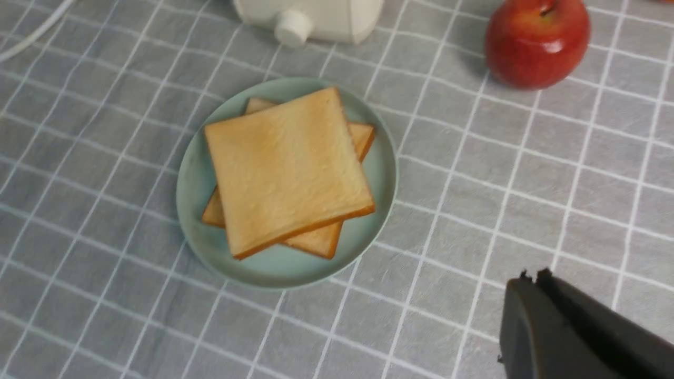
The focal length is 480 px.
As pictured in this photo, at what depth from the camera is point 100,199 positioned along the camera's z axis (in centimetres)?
43.1

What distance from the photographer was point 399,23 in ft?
1.510

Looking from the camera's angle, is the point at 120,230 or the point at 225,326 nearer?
the point at 225,326

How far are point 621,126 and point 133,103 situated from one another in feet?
1.446

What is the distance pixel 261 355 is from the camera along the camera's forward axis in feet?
1.217

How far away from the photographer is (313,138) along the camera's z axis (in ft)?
1.272

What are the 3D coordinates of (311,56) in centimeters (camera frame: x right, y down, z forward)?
(-3.4, -13.5, 45.7)

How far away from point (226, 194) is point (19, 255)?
0.671ft

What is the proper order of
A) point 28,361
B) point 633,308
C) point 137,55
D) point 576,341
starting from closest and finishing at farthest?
point 576,341
point 633,308
point 28,361
point 137,55

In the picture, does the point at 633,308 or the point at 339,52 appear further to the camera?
the point at 339,52

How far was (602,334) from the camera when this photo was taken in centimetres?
8.7

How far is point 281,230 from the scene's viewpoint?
14.36 inches

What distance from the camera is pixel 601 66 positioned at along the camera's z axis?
16.79 inches

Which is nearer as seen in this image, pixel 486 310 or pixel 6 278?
pixel 486 310

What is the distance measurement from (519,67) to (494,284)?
0.172 metres

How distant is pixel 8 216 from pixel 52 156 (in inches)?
2.58

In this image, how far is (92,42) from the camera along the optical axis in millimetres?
490

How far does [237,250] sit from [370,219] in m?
0.109

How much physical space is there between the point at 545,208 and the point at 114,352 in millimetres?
365

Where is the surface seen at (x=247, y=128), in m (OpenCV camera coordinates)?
(-0.082, -0.058, 0.396)

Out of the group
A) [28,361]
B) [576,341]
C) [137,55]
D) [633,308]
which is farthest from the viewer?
[137,55]

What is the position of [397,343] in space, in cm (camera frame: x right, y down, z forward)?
(3.8, 11.0, 36.3)

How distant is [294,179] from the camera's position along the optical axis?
14.86 inches
